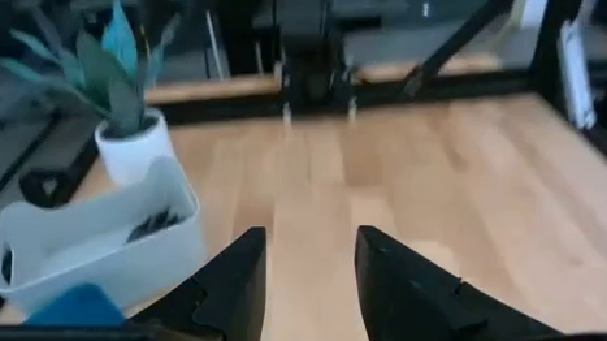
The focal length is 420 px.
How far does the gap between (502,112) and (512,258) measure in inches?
12.18

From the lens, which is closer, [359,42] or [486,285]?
[486,285]

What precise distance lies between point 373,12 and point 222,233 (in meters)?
0.711

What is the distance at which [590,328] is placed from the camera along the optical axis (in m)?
0.369

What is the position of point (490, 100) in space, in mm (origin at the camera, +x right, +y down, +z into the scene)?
(302, -113, 703)

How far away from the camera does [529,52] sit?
0.712m

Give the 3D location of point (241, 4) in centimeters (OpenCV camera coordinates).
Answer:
(-14.3, -37.6, 94.7)

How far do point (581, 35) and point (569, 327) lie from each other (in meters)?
0.464

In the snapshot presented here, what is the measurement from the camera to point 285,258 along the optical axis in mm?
454

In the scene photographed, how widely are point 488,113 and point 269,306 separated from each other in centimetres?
46.7

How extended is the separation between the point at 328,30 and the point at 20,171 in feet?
7.071

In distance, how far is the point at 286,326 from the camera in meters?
0.387

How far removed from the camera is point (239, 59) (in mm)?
1029

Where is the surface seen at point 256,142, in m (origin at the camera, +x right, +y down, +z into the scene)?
(-0.074, -0.043, 0.651)

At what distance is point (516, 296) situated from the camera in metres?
0.399

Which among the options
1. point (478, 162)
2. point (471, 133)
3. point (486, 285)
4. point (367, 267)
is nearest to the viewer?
point (367, 267)

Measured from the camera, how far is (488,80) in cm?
72.1

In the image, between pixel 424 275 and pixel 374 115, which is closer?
pixel 424 275

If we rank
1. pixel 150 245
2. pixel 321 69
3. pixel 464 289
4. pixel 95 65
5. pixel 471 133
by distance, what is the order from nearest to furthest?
pixel 464 289 < pixel 150 245 < pixel 95 65 < pixel 471 133 < pixel 321 69

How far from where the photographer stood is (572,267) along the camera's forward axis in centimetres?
42.2

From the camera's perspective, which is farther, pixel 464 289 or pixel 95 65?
pixel 95 65

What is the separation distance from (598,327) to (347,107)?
0.439 meters

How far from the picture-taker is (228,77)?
1.047 m
